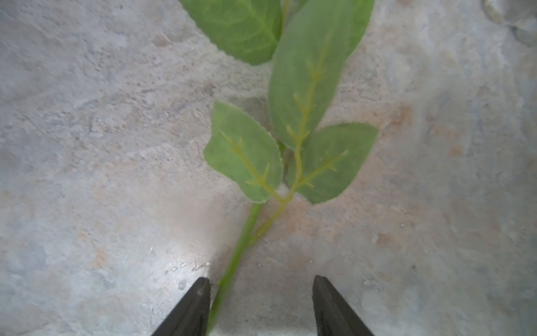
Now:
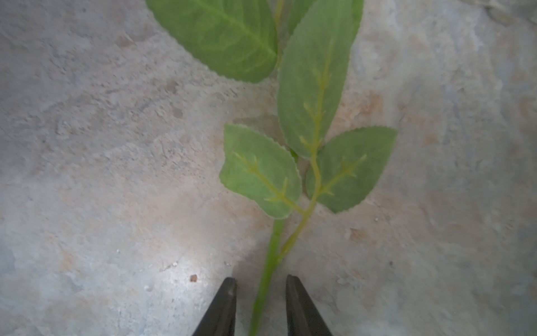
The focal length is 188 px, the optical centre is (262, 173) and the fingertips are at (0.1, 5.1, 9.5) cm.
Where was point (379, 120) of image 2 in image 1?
[409, 131]
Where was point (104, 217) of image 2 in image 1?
[138, 216]
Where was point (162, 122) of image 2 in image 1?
[198, 124]
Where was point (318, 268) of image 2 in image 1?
[345, 270]
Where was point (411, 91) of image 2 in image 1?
[439, 104]
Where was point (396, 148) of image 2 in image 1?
[423, 158]
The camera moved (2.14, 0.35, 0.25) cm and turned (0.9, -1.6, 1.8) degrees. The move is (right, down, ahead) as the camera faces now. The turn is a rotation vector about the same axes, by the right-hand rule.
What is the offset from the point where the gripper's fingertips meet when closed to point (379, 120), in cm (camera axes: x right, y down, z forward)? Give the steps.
Same point in image 1: (409, 131)
Lens distortion: small
With the camera's turn undone = (409, 131) rotated by (-0.9, 1.6, -1.8) degrees = (416, 128)
Shift in x = 416 − 379 = 37 px
Pixels from centre = 416 − 262 = 154 px
Depth = (focal length × move right − pixels from centre × move ahead) ÷ shift = (188 × 2.14 − 154 × 0.25) ÷ 37 = (402.32 − 38.5) ÷ 37 = 363.82 ÷ 37 = 9.8 cm
Right of the camera ≈ 6.1 cm
Down from the camera ≈ -2.6 cm
From the fingertips = (right, down, depth) − fingertips = (6.1, -2.6, 9.8) − (0.1, 5.1, 9.5) = (6.0, -7.7, 0.3) cm
Between the fingers? no
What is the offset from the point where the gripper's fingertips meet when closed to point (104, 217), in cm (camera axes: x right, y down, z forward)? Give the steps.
Same point in image 1: (138, 216)
Lens distortion: small
With the camera's turn undone = (138, 216) rotated by (-0.9, 1.6, -1.8) degrees = (146, 222)
Shift in x = 146 − 104 = 42 px
Pixels from centre = 146 − 262 = -116 px
Depth = (focal length × move right − pixels from centre × move ahead) ÷ shift = (188 × 2.14 − (-116) × 0.25) ÷ 42 = (402.32 − (-29)) ÷ 42 = 431.32 ÷ 42 = 10.3 cm
Right of the camera ≈ -8.7 cm
Down from the camera ≈ 2.2 cm
From the fingertips = (right, down, depth) − fingertips = (-8.7, 2.2, 10.3) − (0.1, 5.1, 9.5) = (-8.8, -2.9, 0.8) cm
Between the fingers? no
